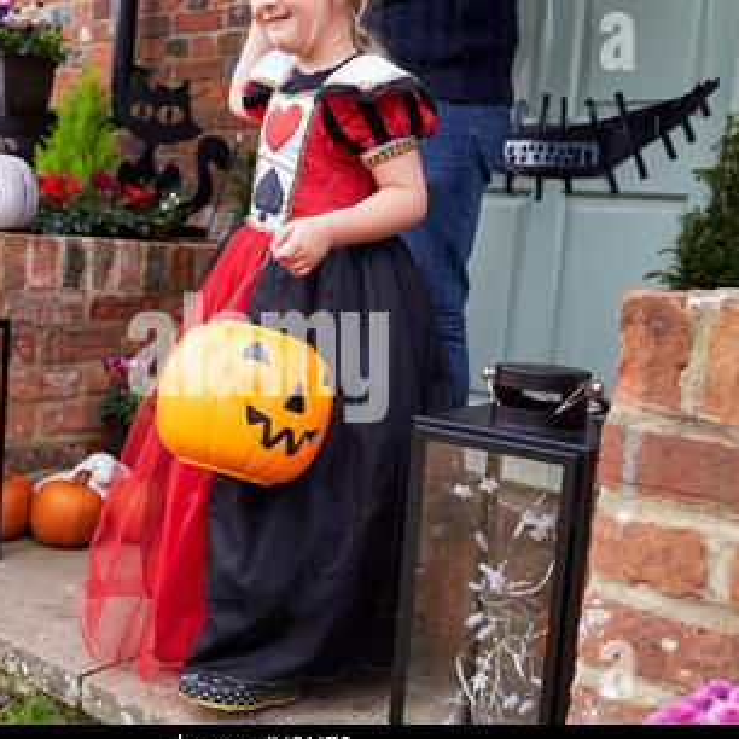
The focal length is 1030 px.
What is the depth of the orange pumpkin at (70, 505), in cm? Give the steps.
Endpoints: (78, 472), (78, 548)
Real size: about 18.6 cm
Apparent size = 548 - 472 = 76 px
Depth = focal length * real size / apparent size = 1030 * 18.6 / 76 = 252.1 cm
